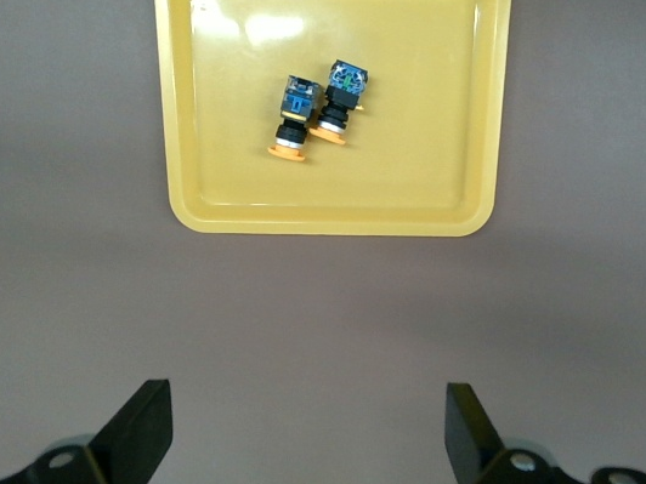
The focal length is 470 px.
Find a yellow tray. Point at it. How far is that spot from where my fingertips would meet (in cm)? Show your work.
Where the fingertips would meet: pixel (313, 393), depth ≈ 16.4 cm
Yellow tray: pixel (245, 21), depth ≈ 46.9 cm
Ahead = object depth - fingertip depth = 46.9 - 16.4 = 30.5 cm
Right of the fingertips ≈ -8.8 cm
Down from the fingertips ≈ -26.2 cm
Distance = √(ahead² + right² + down²) = √(30.5² + (-8.8)² + (-26.2)²) = 41.2 cm
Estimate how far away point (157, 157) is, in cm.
50.2
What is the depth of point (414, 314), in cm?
53.5
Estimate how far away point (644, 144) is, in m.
0.49
